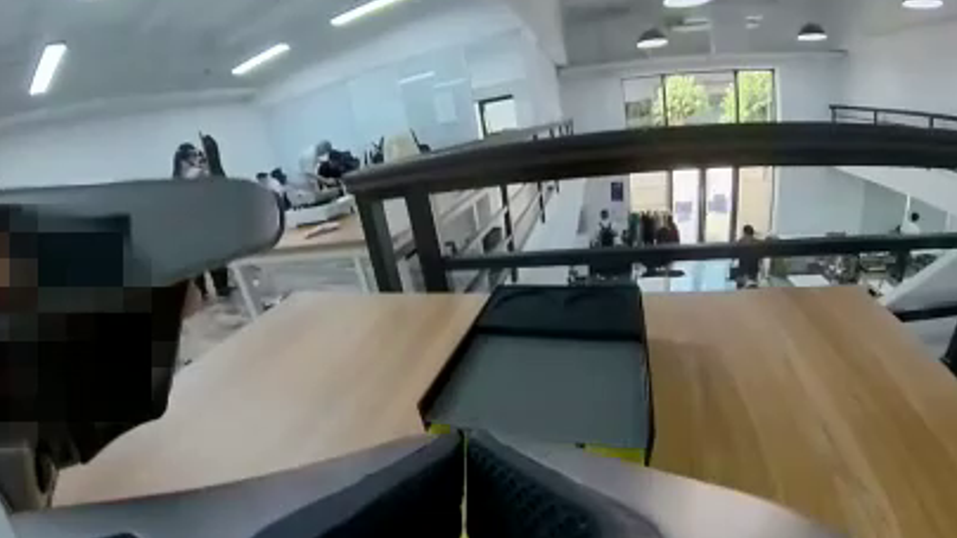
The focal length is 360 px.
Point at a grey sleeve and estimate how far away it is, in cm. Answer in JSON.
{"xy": [560, 382], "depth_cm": 32.8}
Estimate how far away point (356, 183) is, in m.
0.778
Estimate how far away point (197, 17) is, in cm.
384.7
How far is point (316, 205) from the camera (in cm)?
167.9
